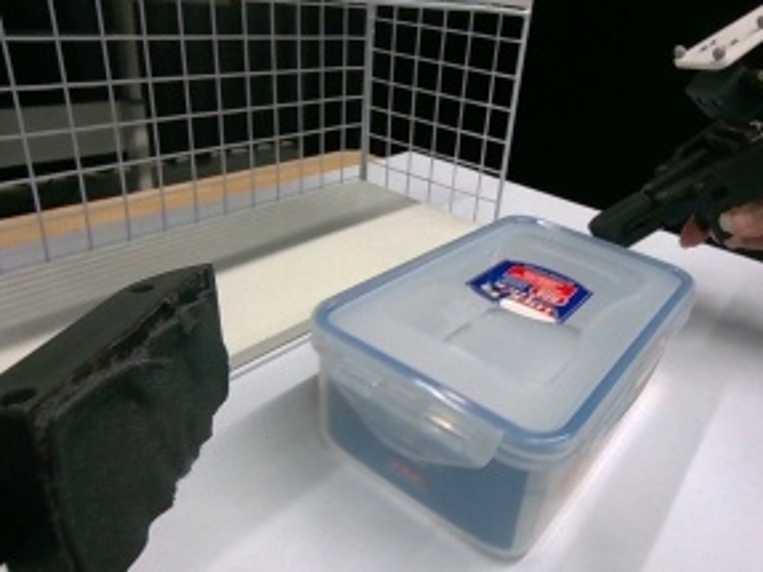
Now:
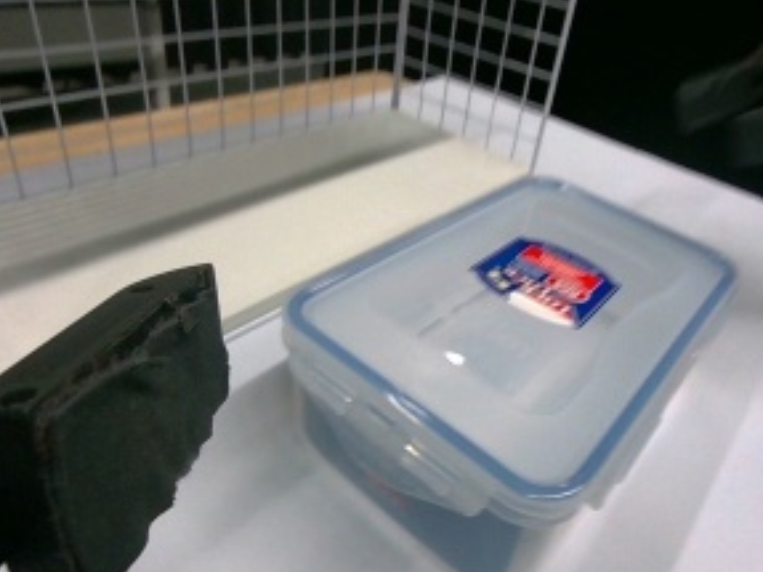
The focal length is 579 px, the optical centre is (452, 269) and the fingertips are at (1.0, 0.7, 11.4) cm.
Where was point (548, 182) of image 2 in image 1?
[526, 219]
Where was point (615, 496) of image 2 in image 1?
[598, 475]
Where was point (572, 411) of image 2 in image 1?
[561, 381]
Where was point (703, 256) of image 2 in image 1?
[661, 269]
